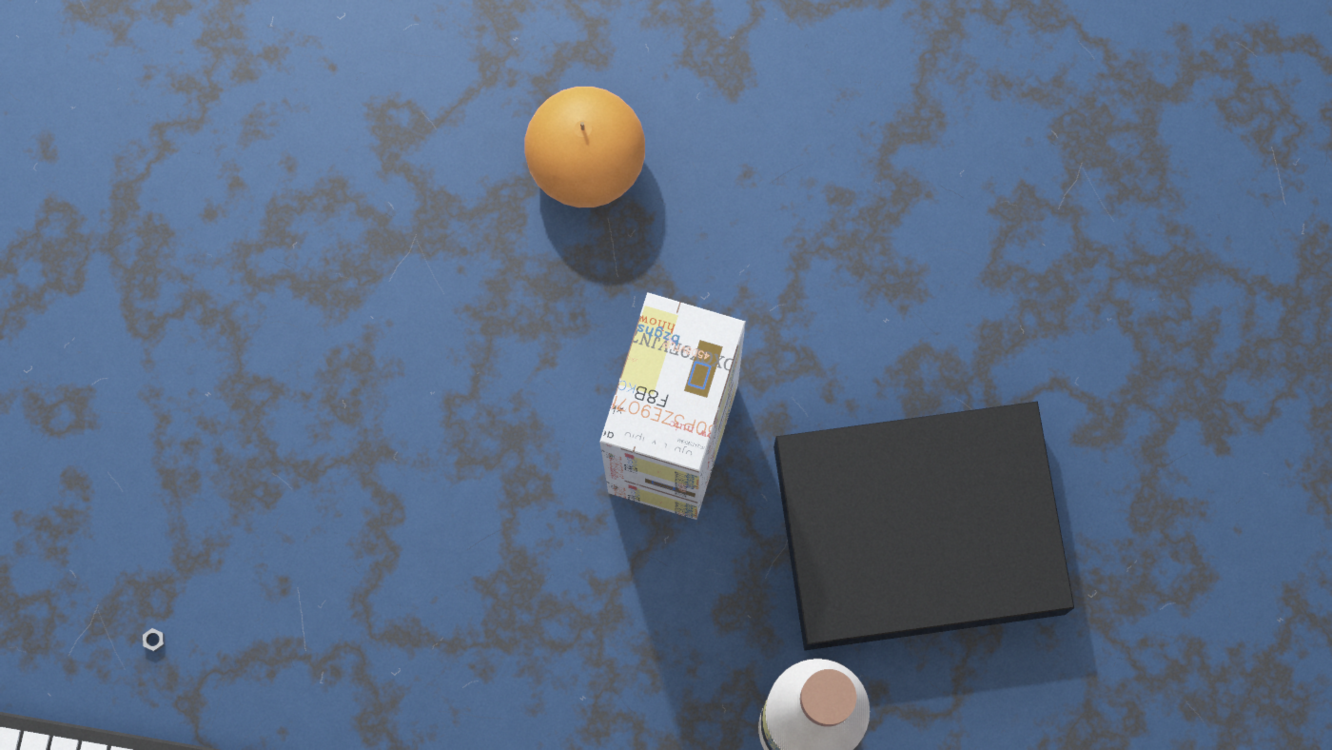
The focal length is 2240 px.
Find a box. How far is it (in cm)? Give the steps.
Pixel: (922, 525)
Edges: (787, 543), (1055, 507)
Size in the image = sqrt((1055 - 787)^2 + (543 - 507)^2) = 270 px
Real size: about 17.4 cm
Depth = focal length * real size / size in the image = 2240 * 17.4 / 270 = 144.4 cm
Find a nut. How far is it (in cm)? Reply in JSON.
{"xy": [148, 635], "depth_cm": 145.2}
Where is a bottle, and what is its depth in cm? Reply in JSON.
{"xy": [814, 709], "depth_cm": 121.5}
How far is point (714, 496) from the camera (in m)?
1.48
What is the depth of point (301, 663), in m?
1.45
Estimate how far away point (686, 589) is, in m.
1.46
